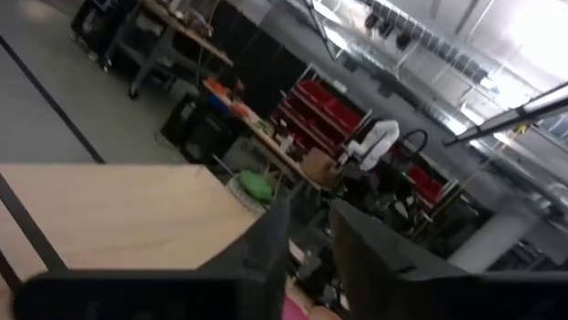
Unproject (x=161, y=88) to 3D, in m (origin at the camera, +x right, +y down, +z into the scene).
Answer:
(-1.783, -1.034, 4.304)

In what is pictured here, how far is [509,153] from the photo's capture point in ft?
13.231

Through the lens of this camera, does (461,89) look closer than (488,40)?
No

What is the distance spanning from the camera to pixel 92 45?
3.570 metres

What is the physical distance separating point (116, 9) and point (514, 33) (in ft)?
14.307

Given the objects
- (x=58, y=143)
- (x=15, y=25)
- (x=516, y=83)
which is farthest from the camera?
(x=516, y=83)

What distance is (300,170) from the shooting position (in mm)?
2972

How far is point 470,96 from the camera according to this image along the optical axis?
3.948m

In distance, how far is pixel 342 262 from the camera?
9.0cm

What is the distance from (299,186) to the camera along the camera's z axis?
3351 millimetres

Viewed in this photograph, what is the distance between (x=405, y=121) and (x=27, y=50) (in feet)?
14.897

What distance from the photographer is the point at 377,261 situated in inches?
2.58

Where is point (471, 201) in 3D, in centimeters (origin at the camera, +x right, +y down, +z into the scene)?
(278.9, 62.4, 432.4)

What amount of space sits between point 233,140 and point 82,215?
3.119 meters

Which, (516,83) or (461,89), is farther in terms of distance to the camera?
(461,89)

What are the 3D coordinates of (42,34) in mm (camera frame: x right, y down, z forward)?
(-2564, -1333, 3136)

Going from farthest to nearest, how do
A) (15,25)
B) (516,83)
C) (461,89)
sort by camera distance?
(461,89)
(516,83)
(15,25)

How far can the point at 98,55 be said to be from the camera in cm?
353.4

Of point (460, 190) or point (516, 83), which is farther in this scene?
point (460, 190)

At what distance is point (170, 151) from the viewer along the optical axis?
3.015 metres

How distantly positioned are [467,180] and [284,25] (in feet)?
12.401

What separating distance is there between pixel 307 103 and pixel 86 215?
14.627 ft

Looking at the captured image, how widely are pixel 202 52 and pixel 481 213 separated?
4.589m
